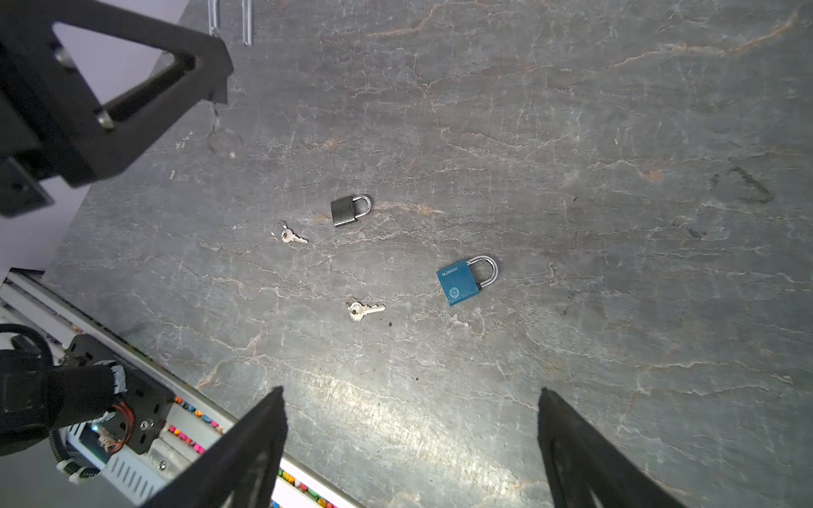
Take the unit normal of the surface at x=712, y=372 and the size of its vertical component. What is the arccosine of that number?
0°

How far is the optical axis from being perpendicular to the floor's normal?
72°

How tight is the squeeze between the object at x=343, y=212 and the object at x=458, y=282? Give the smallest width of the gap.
115 millimetres

